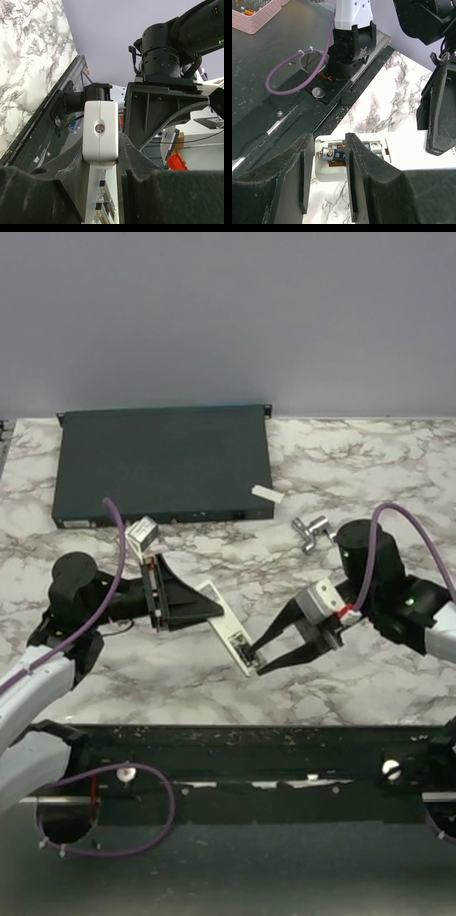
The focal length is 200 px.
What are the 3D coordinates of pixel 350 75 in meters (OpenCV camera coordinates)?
(0.016, -0.094, 0.501)

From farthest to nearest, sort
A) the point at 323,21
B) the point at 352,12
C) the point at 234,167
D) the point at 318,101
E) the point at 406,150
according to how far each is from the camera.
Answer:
the point at 323,21 → the point at 318,101 → the point at 352,12 → the point at 234,167 → the point at 406,150

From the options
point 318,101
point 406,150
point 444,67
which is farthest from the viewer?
point 318,101

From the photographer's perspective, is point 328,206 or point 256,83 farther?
point 256,83

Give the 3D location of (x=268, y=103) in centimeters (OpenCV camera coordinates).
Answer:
(-15.9, -1.9, 40.4)

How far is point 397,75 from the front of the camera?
0.574 metres

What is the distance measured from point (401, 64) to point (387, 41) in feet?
0.358

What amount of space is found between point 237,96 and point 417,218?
434mm

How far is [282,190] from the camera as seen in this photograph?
61 millimetres

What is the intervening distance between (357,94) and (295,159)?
1.356ft

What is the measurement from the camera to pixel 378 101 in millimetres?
494

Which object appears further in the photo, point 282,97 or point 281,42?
point 281,42

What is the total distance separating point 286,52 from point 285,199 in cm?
49.1

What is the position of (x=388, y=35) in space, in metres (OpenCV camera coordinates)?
(0.154, -0.264, 0.675)

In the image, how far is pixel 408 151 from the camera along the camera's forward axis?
16.2 centimetres

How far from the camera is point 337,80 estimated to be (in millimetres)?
482

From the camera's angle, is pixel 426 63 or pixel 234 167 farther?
pixel 426 63

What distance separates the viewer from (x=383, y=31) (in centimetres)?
67.7

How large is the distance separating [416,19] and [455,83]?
0.420 ft

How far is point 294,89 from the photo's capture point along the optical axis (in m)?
0.365

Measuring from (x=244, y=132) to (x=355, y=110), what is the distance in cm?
23.9

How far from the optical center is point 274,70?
1.469 feet

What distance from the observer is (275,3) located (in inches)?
21.76
